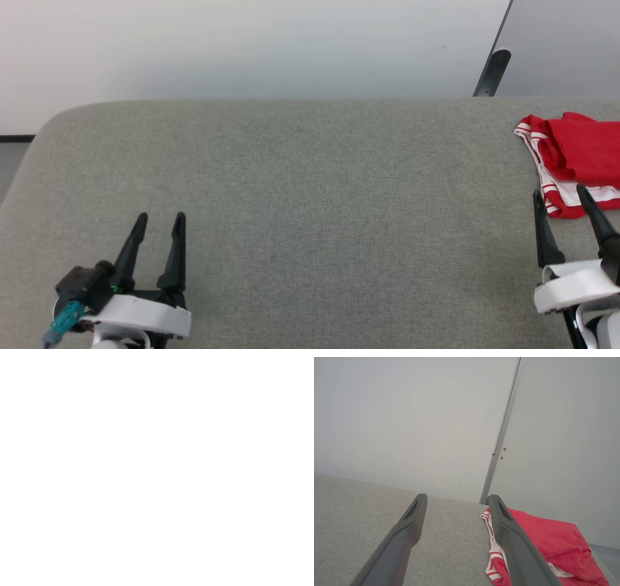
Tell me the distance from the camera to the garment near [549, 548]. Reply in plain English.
The garment near [549, 548] is at a depth of 252 mm.
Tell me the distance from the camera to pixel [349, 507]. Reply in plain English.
Pixel [349, 507] is at a depth of 291 mm.
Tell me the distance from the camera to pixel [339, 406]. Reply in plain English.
Pixel [339, 406] is at a depth of 547 mm.
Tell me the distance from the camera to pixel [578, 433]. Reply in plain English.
Pixel [578, 433] is at a depth of 630 mm.
